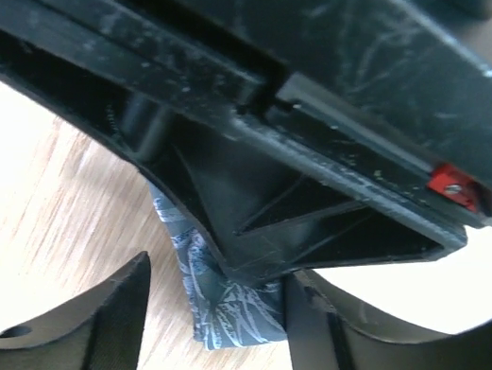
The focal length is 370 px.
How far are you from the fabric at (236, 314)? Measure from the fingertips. roughly 24 mm
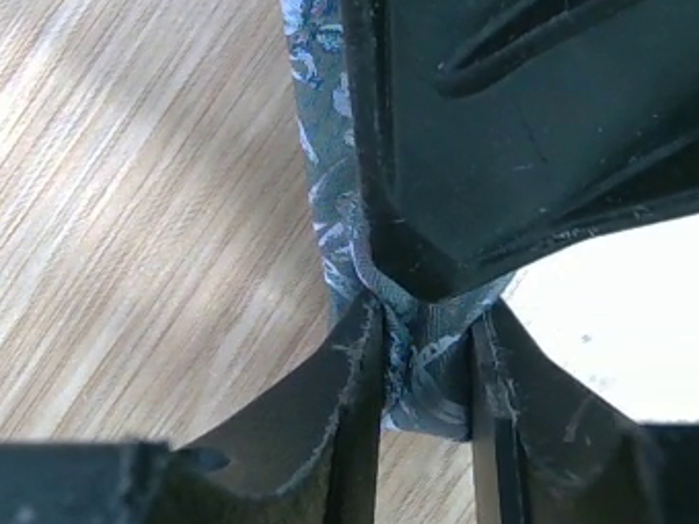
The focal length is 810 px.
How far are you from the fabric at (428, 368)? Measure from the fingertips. roughly 16 mm
